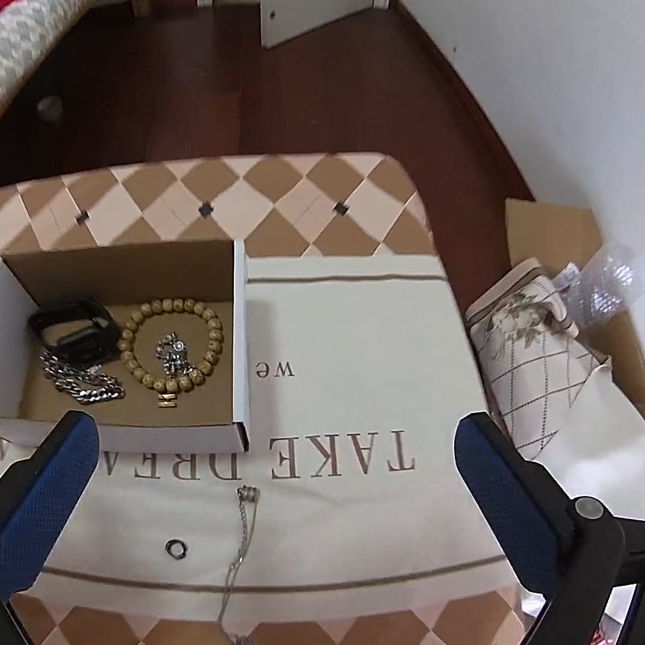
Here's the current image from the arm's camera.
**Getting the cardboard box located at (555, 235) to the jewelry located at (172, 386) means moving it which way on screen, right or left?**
left

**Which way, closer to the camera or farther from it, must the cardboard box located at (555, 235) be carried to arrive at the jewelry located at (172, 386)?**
closer

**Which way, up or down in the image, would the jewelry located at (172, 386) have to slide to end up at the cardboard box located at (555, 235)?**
up

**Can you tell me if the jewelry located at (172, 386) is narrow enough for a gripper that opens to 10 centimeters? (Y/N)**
Y

